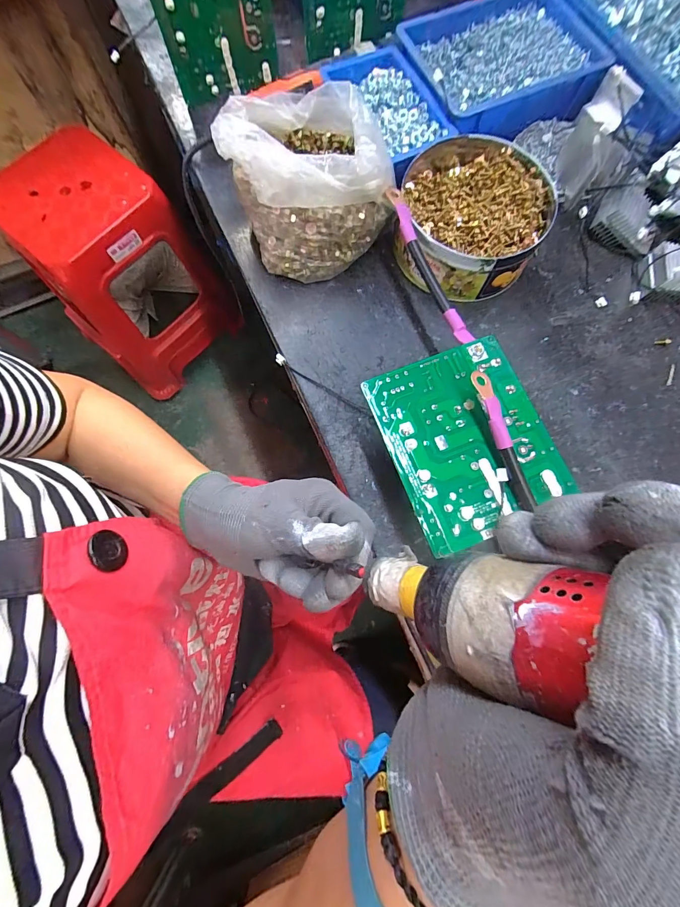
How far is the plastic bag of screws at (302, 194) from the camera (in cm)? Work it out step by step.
Edge pixels: (251, 94), (327, 281)
True span ~ 20.2 cm
Apparent span = sqrt((327 - 251)**2 + (281 - 94)**2) = 202 px
Focal length ~ 370 px
Depth = focal length * true span / apparent span = 370 * 20.2 / 202 = 37.0 cm
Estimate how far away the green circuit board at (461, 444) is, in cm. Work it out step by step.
Edge pixels: (409, 364), (487, 541)
True span ~ 15.4 cm
Apparent span = sqrt((487 - 409)**2 + (541 - 364)**2) = 193 px
Depth = focal length * true span / apparent span = 370 * 15.4 / 193 = 29.5 cm
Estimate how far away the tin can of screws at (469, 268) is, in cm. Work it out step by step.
Edge pixels: (473, 134), (473, 302)
True span ~ 17.6 cm
Apparent span = 302 - 134 = 168 px
Depth = focal length * true span / apparent span = 370 * 17.6 / 168 = 38.8 cm
